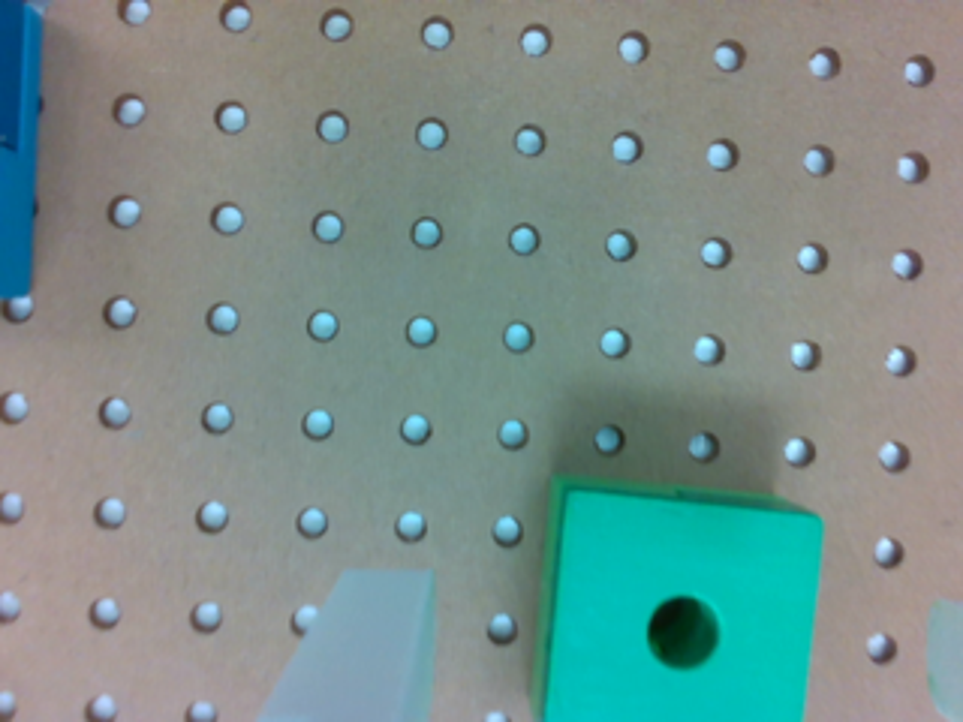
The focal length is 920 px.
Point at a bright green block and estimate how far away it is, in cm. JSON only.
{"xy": [630, 549], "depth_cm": 21.1}
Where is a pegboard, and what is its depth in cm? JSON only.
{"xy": [179, 61], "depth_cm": 23.4}
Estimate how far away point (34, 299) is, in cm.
23.4
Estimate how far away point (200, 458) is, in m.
0.236
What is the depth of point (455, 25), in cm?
23.7
